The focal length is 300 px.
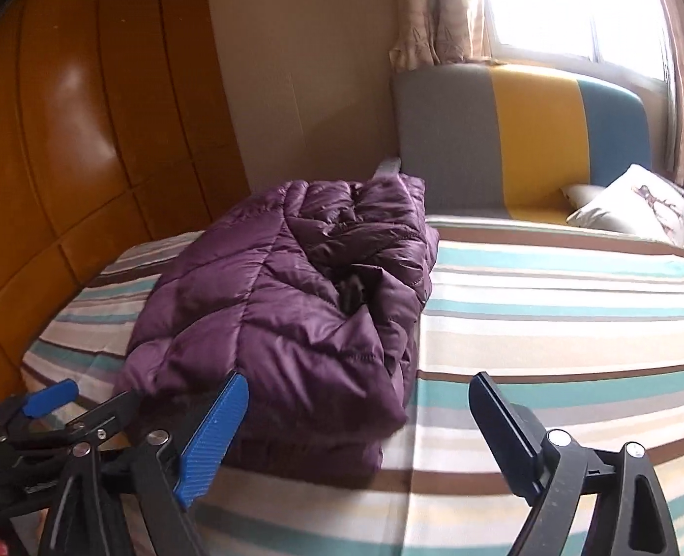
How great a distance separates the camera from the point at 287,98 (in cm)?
139.3

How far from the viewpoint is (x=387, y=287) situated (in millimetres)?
192

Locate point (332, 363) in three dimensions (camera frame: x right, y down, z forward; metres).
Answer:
(-0.005, 0.043, 0.150)

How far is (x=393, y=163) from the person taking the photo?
1.037 m

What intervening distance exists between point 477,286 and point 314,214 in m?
0.211

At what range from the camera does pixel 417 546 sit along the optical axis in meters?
0.130

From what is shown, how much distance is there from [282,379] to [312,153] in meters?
1.568

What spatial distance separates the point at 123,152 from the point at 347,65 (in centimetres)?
107.5

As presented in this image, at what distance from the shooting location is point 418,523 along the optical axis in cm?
14.4

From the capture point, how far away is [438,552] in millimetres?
122

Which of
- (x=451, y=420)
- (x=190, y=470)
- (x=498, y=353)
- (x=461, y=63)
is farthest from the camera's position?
(x=461, y=63)

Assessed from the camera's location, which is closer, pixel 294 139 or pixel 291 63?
pixel 291 63

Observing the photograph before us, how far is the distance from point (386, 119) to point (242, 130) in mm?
849

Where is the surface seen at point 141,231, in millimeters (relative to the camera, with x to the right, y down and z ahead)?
(-848, -205, 1075)

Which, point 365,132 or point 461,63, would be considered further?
point 365,132

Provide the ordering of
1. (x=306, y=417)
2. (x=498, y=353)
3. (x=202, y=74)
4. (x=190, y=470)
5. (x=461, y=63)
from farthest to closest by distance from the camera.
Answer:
(x=202, y=74) → (x=461, y=63) → (x=498, y=353) → (x=306, y=417) → (x=190, y=470)

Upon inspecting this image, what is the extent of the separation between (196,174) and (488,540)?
1650mm

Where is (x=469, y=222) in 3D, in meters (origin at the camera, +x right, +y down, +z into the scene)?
(0.213, -0.096, 0.474)

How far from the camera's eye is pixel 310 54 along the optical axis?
1214 millimetres

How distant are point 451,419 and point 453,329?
0.106 meters

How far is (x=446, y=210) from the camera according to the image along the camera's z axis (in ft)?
3.541

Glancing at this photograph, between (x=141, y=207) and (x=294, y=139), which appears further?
(x=294, y=139)

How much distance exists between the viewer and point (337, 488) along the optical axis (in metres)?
0.175
